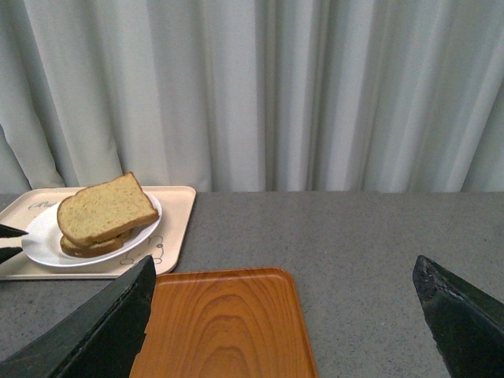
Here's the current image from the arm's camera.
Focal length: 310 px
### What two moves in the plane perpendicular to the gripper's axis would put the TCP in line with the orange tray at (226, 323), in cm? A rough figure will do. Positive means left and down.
(+4, +28)

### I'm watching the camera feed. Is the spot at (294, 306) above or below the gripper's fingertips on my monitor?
below

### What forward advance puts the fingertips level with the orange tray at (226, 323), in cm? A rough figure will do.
19

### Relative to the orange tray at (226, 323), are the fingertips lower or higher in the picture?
higher

